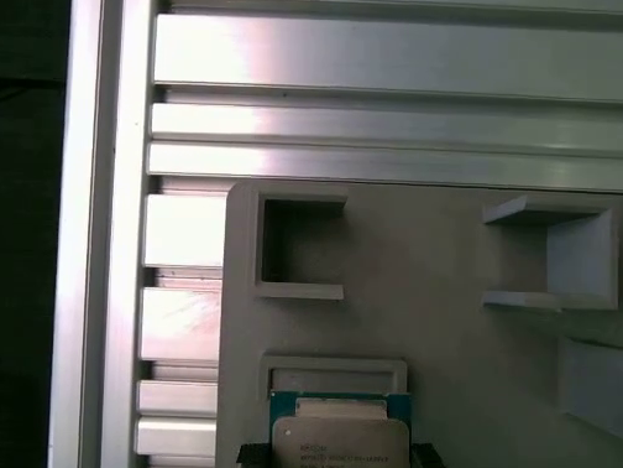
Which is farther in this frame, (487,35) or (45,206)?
(45,206)

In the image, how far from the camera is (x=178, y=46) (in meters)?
0.22

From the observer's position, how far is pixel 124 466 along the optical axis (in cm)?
20.2

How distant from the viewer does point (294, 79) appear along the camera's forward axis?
21.7 cm

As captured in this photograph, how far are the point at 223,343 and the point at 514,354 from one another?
121 millimetres

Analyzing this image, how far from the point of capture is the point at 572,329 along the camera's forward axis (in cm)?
20.3

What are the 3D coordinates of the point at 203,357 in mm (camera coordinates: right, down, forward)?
(-46, 52, 206)

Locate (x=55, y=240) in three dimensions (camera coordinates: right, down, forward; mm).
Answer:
(-547, 15, 1037)

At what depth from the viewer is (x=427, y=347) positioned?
0.20 m

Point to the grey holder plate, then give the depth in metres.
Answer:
(446, 333), 0.202 metres

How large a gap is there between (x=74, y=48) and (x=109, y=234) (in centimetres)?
8.2

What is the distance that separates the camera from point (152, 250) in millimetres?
210

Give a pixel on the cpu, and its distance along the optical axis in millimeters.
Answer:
[338, 463], 142 millimeters

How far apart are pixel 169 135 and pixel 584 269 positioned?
0.572 feet

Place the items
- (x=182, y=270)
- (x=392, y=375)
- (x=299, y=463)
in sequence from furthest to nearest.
(x=182, y=270) → (x=392, y=375) → (x=299, y=463)

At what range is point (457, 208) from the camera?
207mm

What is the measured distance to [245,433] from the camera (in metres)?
0.20

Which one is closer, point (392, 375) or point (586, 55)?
point (392, 375)

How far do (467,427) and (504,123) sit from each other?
0.13 metres
